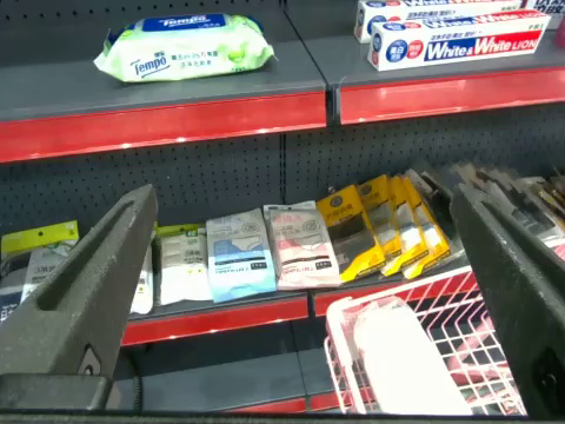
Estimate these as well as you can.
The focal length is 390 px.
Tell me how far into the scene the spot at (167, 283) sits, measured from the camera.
71.5 cm
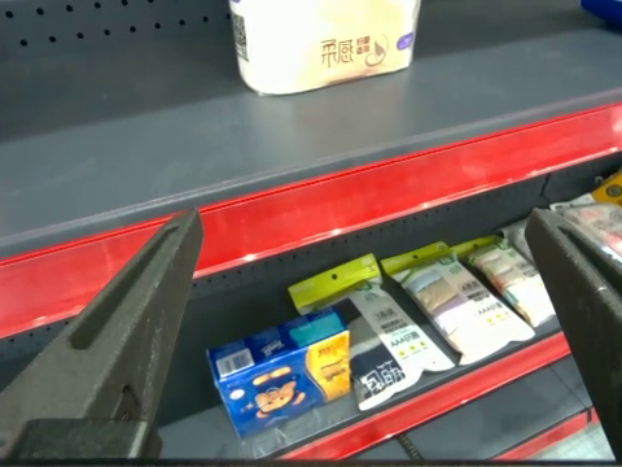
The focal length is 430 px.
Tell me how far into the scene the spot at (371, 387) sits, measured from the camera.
56.2 cm
